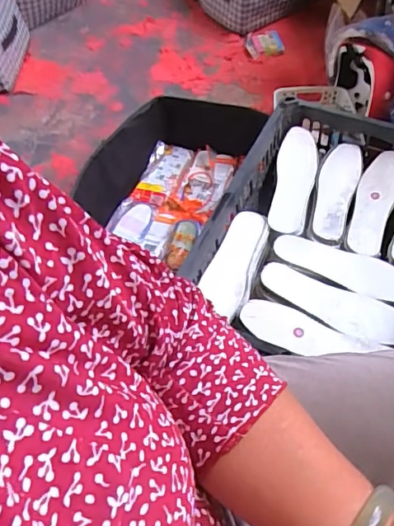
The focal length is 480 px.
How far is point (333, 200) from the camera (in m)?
0.813
